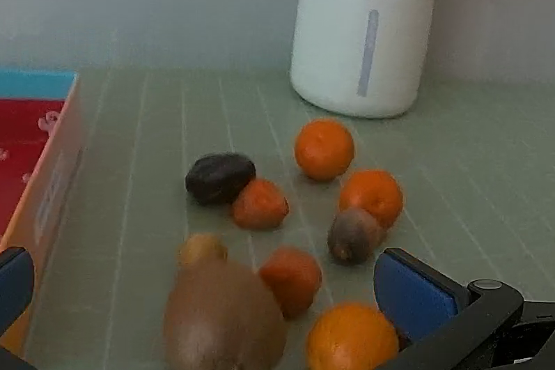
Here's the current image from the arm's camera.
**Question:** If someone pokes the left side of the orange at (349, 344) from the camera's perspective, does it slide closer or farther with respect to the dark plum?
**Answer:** Farther.

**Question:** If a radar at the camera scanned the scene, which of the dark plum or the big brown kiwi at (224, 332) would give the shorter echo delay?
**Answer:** The big brown kiwi.

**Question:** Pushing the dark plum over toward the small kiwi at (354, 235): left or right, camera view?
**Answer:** Right.

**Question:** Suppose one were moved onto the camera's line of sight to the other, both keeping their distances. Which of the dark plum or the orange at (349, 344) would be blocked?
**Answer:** The dark plum.

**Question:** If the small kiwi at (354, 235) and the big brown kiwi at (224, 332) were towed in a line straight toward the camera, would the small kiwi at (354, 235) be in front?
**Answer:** No.

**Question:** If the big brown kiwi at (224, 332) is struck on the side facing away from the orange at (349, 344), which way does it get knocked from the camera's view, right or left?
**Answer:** Right.

